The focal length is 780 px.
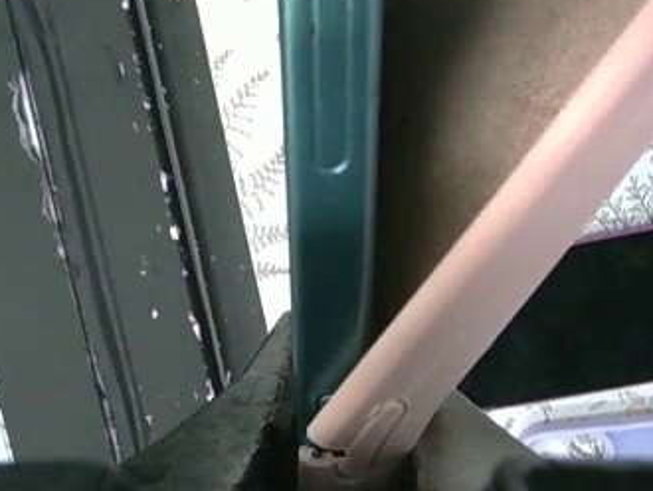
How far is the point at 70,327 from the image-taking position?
1.326 ft

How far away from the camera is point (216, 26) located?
14.58 inches

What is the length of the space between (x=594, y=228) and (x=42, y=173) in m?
0.271

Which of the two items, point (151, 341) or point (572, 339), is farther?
point (151, 341)

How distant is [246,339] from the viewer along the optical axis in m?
0.393

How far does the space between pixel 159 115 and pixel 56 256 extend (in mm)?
91

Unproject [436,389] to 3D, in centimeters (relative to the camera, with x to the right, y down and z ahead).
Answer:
(1.2, 1.6, 8.6)

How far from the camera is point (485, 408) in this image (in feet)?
1.205

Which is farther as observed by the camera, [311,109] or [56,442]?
[56,442]

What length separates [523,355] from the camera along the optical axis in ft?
1.173

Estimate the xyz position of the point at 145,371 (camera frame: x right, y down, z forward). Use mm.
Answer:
(-93, 64, 402)

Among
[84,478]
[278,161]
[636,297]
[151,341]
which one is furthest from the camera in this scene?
[151,341]

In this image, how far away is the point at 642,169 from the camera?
34.4 centimetres

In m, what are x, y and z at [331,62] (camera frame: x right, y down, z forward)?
(0.001, -0.018, 0.076)

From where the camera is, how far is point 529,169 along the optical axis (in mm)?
74

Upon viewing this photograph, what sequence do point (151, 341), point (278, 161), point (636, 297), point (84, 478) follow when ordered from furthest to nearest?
point (151, 341)
point (278, 161)
point (636, 297)
point (84, 478)

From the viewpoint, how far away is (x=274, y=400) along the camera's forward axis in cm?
9.8

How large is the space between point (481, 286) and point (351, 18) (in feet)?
0.097

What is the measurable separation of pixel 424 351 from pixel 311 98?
0.029 m

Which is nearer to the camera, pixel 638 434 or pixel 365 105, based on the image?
pixel 365 105

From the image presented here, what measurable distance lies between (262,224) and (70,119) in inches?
4.36

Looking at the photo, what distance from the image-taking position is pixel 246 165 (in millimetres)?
377
